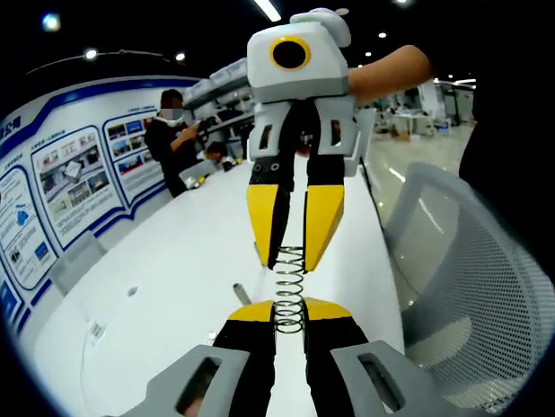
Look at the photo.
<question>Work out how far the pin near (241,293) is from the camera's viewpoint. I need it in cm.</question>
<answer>26.5</answer>
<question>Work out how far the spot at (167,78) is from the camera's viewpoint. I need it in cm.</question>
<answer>221.5</answer>
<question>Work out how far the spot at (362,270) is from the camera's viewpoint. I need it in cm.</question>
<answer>28.7</answer>
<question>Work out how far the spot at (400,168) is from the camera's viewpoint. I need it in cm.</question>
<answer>260.1</answer>
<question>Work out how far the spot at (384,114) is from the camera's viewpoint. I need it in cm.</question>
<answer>466.1</answer>
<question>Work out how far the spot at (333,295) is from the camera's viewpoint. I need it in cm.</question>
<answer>26.4</answer>
